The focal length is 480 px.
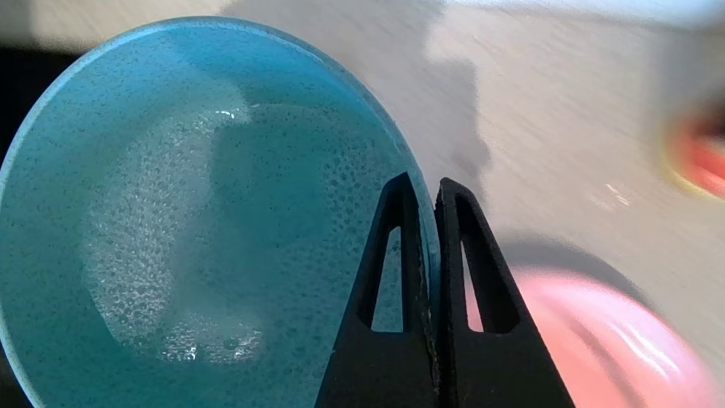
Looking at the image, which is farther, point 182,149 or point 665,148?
point 665,148

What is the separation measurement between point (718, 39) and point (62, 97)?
0.353 meters

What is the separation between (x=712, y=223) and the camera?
281 millimetres

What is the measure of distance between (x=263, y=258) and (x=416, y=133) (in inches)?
4.97

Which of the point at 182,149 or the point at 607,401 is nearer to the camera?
the point at 182,149

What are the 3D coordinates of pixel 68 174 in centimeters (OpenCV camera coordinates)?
(-10.7, -1.1, 17.5)

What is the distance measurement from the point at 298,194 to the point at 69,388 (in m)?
0.101

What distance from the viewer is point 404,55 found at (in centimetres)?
27.6

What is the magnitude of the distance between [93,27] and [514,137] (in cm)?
25.8

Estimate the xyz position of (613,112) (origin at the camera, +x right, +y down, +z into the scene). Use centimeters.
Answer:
(15.2, -5.6, 28.1)

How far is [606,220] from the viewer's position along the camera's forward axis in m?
0.276

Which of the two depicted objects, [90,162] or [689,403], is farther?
[689,403]

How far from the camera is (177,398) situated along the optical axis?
0.571ft

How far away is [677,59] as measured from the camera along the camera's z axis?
0.285 metres

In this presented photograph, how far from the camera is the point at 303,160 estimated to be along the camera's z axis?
0.605ft

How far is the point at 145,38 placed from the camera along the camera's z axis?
15.2 cm

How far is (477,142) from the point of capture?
0.275 meters

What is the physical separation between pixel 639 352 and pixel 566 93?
0.511 ft

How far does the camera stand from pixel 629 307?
0.855 ft

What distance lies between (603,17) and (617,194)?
10.8 cm

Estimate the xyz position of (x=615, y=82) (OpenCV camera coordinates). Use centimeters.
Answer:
(15.4, -7.4, 28.2)
